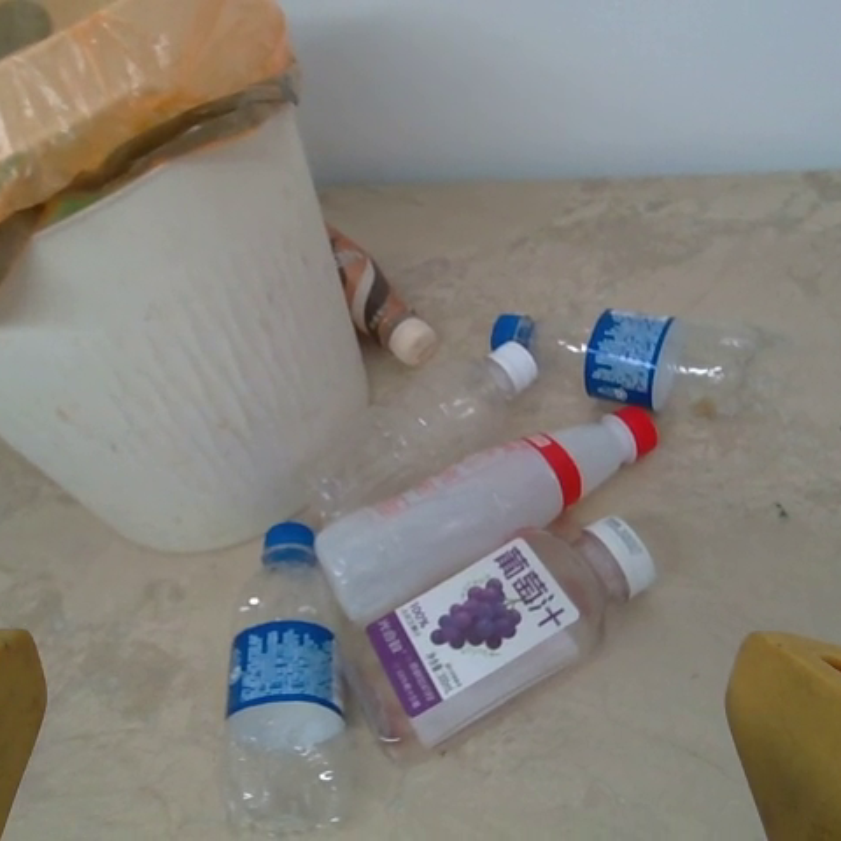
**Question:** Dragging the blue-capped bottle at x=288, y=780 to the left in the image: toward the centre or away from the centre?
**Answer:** away from the centre

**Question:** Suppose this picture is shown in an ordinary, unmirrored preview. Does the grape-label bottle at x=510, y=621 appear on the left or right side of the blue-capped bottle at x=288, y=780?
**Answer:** right

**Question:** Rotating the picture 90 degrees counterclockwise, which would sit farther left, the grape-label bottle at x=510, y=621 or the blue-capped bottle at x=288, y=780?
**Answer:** the grape-label bottle

